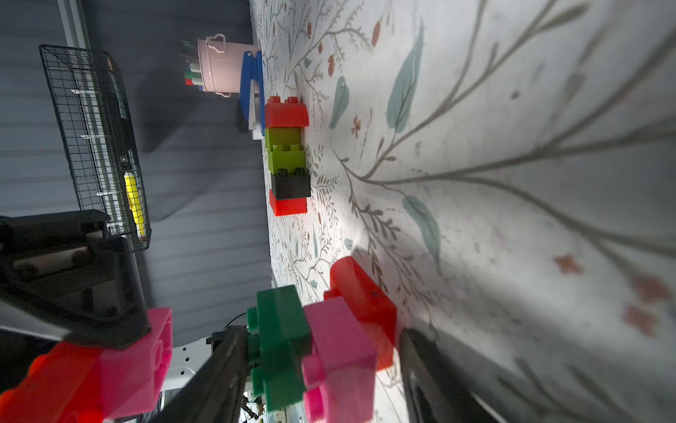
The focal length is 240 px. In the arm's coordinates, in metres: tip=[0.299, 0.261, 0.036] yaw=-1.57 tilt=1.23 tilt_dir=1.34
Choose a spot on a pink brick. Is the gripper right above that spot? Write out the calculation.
Pink brick: pixel (339, 367)
Where the gripper would land: (328, 342)
Error right in the image ~ 0.016 m
Error up in the image ~ 0.005 m, ignoring height (the point only appears below the landing spot because of the viewpoint)
Image right, in the arm's axes = (cos(yaw), sin(yaw)) = (cos(-1.57), sin(-1.57)) = (0.001, -1.000)
Image up, in the arm's axes = (-sin(yaw), cos(yaw)) = (1.000, 0.001)
Move = error right * image right + error up * image up = 0.016 * (0.001, -1.000) + 0.005 * (1.000, 0.001) = (0.005, -0.016) m
Goal = tip + move = (0.299, 0.261) + (0.005, -0.016) = (0.304, 0.245) m
Length of the move = sqrt(0.005**2 + (-0.016)**2) = 0.017 m
Lined up (within 0.02 m)? 0.017 < 0.02, so yes
